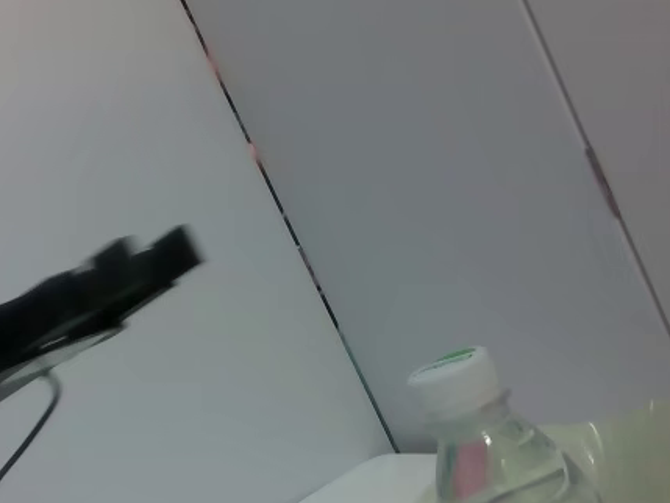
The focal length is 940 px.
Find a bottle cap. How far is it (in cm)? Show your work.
Pixel: (456, 383)
Endpoints: (420, 403), (494, 366)
Size in the image = √((494 - 420)² + (403 - 366)²) = 83 px
Real size ≈ 2.9 cm
Depth = focal length × real size / size in the image = 940 × 2.9 / 83 = 32.8 cm
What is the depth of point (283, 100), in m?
0.87
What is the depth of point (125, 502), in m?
0.89
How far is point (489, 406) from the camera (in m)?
0.34
